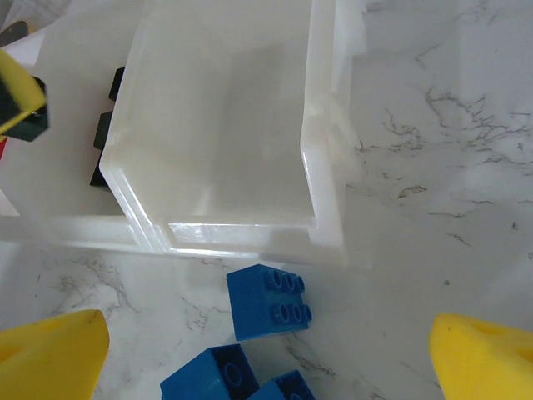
To widen the gap from the blue lego at pixel column 289, row 387, which vertical direction should the gripper move in the picture? -> Up.
Relative to the marble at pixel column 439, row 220, is the blue plastic brick at pixel column 265, row 293 on the left or the right in the image? -> Left.
Compared with the blue lego at pixel column 289, row 387, is the marble on the right or the left in the picture? -> Right.
To reach the blue lego at pixel column 289, row 387 in this image, which way should the marble go vertically? -> Down.
